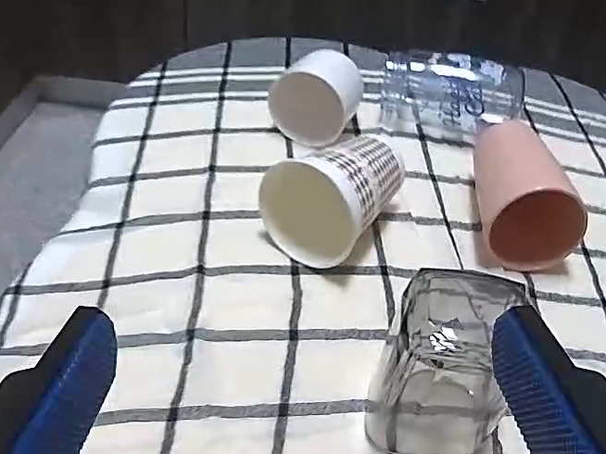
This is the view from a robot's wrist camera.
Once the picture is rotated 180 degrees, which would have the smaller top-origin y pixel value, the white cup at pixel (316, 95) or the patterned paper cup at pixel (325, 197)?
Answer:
the patterned paper cup
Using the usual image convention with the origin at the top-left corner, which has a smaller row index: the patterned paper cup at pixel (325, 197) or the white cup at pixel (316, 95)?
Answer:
the white cup
